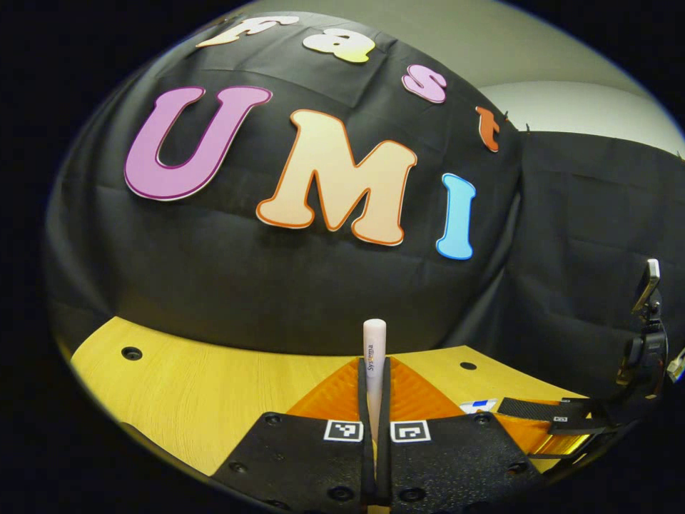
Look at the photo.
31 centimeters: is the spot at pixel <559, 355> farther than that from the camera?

yes

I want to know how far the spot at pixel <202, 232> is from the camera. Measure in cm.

~40.3 centimeters

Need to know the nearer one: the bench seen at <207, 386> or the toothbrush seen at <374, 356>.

the toothbrush

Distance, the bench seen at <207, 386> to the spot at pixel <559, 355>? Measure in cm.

~104.0 centimeters

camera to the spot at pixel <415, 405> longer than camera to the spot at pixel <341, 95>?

no

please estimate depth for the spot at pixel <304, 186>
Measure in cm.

~45.4 centimeters

